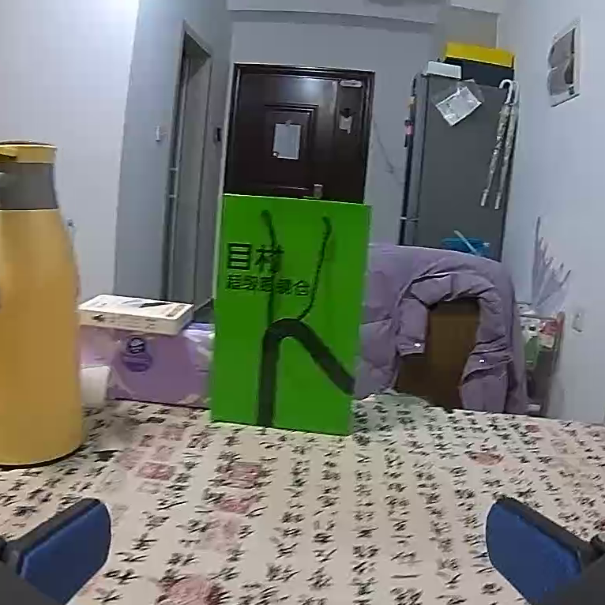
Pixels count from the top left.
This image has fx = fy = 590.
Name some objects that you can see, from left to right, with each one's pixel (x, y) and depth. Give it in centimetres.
1. white box: [143, 315], 72.8 cm
2. purple tissue pack: [174, 370], 75.1 cm
3. green paper bag: [290, 287], 69.0 cm
4. purple jacket: [403, 283], 139.3 cm
5. gray refrigerator: [448, 167], 313.1 cm

